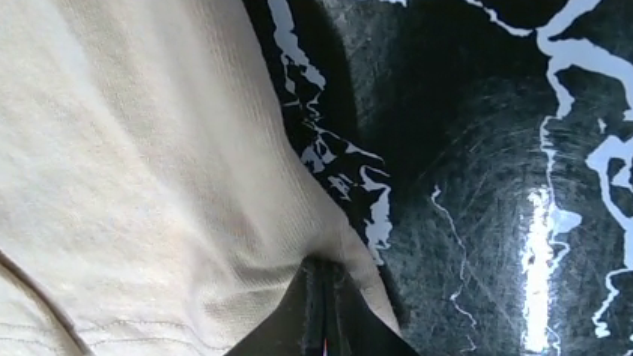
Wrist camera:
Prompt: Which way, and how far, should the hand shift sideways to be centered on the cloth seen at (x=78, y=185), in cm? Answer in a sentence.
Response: The sideways correction needed to align the end effector with the cloth seen at (x=78, y=185) is 6.0 centimeters left.

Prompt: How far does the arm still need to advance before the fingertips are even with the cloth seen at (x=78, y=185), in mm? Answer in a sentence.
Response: In the pointing direction, the distance still to close between the jaws and the cloth seen at (x=78, y=185) is 15 millimeters.

